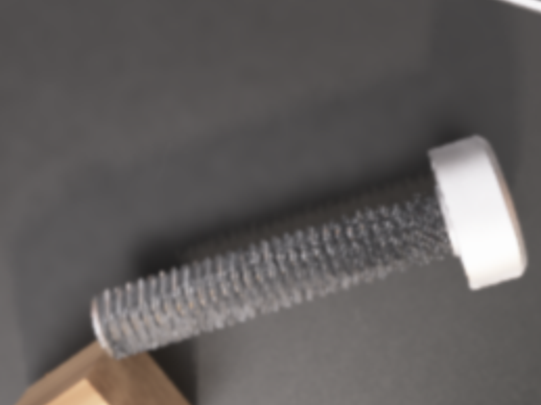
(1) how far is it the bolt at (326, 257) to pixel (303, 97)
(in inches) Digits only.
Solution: 1.8
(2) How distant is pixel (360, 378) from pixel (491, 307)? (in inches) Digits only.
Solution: 1.8
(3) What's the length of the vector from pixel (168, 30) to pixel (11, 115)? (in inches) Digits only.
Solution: 2.0
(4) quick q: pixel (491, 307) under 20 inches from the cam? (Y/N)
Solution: Y
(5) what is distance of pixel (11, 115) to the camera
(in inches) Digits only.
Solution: 10.0
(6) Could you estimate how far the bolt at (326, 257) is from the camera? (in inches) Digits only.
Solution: 9.0
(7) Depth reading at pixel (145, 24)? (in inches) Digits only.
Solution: 9.6
